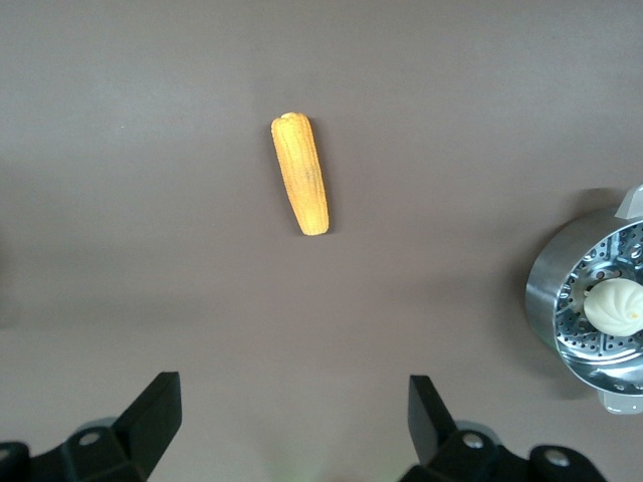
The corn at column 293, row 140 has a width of 4.6 cm.
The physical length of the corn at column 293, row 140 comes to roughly 15.5 cm.
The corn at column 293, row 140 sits 47.0 cm from the camera.
